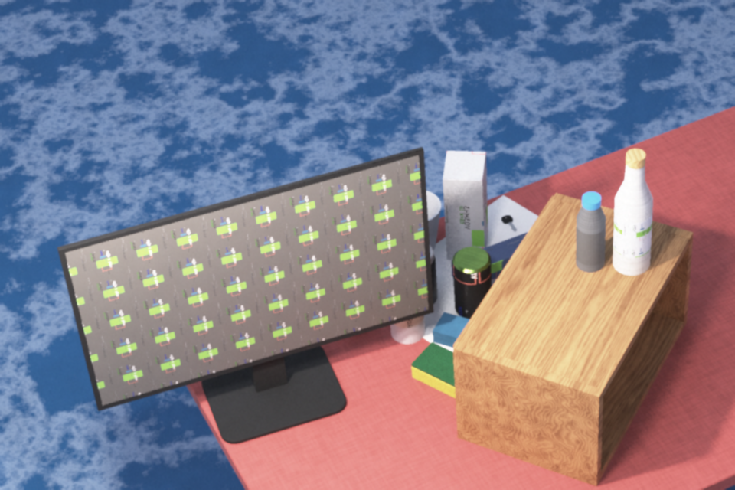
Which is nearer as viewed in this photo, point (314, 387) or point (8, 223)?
point (314, 387)

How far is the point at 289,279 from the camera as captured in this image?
2.955 meters

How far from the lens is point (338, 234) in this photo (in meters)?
2.926

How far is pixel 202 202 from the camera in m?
4.455

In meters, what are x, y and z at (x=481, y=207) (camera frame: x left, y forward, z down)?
(-0.202, 3.235, -0.067)

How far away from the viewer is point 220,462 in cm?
384.6

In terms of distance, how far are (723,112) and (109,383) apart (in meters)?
1.362

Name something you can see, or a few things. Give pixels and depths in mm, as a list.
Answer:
- monitor [254,293]: 2948 mm

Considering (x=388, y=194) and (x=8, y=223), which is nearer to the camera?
(x=388, y=194)

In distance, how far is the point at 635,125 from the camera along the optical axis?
14.955 feet

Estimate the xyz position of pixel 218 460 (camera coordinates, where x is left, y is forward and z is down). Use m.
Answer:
(0.313, 3.851, 0.452)

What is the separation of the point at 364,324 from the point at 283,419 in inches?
8.18

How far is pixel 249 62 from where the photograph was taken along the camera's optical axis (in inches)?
191.07

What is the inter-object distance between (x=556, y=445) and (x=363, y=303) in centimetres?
40.1

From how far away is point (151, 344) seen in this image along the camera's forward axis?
294.5 cm

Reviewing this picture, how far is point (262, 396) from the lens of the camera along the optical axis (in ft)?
10.189

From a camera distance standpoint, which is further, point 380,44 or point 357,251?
point 380,44

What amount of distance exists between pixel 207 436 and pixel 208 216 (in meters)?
1.185
